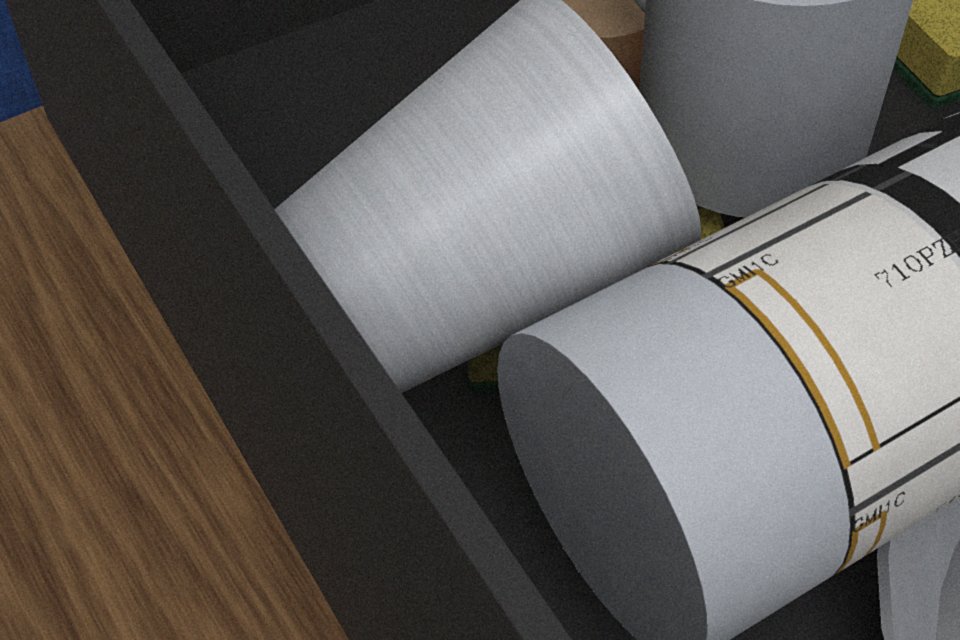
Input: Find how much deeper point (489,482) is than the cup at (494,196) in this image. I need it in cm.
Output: approx. 10.6 cm
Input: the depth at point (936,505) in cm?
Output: approx. 30.3 cm
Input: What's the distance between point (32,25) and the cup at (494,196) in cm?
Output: approx. 20.9 cm
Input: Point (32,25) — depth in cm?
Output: approx. 42.4 cm
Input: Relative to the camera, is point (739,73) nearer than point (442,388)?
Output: yes
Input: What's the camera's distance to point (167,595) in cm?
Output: approx. 38.5 cm
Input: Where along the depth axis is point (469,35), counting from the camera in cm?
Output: approx. 54.0 cm
